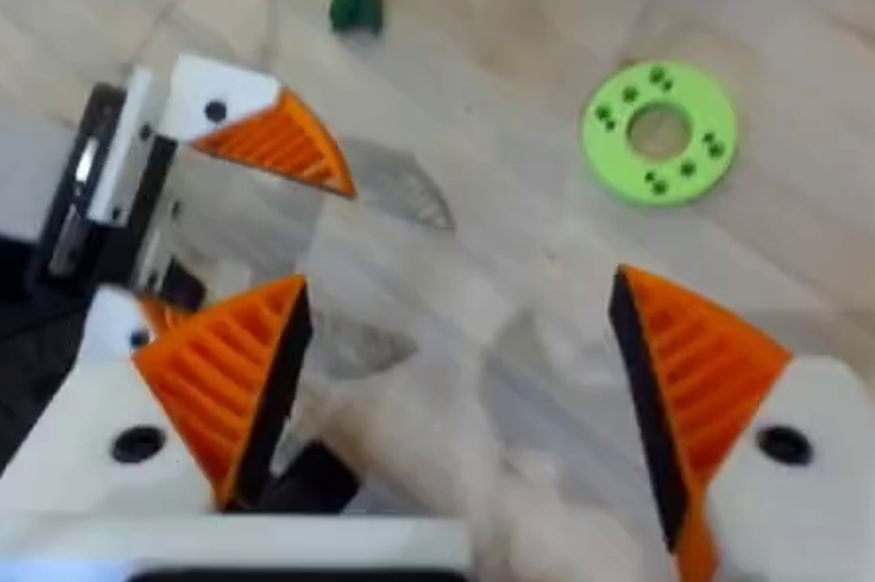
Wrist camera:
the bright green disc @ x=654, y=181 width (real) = 8.7 cm.
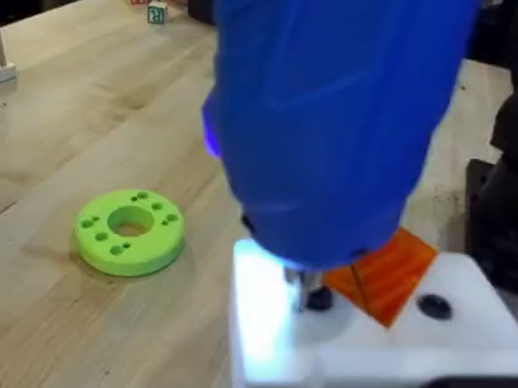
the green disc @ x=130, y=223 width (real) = 8.5 cm.
